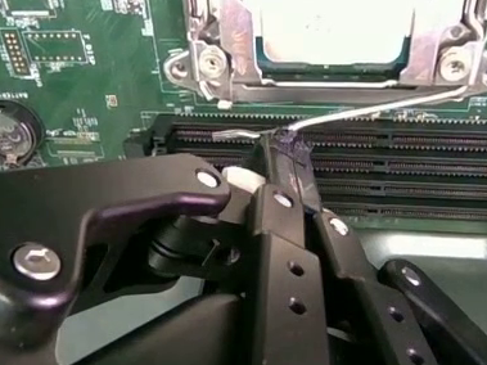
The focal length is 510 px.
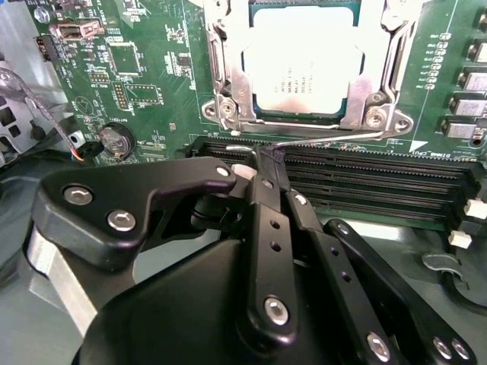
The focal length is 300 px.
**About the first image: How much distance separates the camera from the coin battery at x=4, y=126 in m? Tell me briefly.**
Looks like 0.179 meters.

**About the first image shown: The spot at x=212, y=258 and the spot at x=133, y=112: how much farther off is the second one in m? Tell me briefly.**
Around 0.062 meters deeper.

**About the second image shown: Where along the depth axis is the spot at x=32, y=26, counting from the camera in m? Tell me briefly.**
About 0.177 meters.

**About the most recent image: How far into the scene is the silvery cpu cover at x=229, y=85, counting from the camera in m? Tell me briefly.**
About 0.145 meters from the camera.

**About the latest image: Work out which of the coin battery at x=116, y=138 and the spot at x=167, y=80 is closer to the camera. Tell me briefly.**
The spot at x=167, y=80 is in front.

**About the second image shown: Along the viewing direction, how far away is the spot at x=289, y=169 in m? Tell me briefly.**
Its depth is about 0.166 meters.

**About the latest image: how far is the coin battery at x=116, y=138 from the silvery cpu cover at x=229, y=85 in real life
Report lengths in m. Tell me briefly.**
Close to 0.085 meters.

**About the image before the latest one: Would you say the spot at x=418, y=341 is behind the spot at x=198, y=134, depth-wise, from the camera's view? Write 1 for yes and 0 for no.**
0

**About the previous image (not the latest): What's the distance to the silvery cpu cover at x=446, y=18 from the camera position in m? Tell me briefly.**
The camera is 0.136 meters from the silvery cpu cover at x=446, y=18.

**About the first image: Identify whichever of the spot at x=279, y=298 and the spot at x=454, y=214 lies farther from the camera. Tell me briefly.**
The spot at x=454, y=214 sits farther back.

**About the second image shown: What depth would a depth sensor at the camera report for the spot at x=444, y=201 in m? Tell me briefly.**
0.148 meters.

